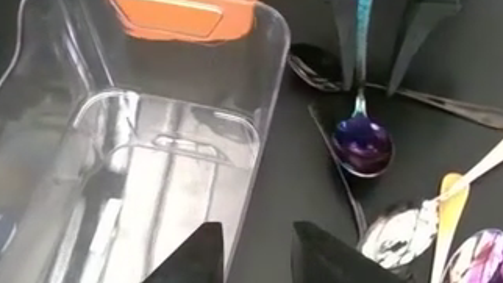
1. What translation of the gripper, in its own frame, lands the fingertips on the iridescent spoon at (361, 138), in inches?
Right: 3.8 in / down: 2.1 in / forward: 9.3 in
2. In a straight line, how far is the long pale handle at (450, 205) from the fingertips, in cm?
28.2 cm
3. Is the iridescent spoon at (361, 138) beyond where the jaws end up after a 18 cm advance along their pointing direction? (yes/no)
Yes
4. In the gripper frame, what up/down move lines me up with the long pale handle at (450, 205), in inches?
Down: 3.7 in
